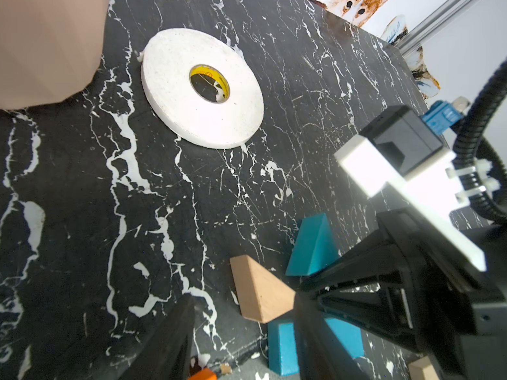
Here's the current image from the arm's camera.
> the plain-wood block @ [265, 296] how wide
(Unit: inches) Tell me briefly.
About 1.4 inches across.
> What is the distance between the camera and the plain-wood block @ [265, 296], in inches? Tell me briefly.
About 5.7 inches.
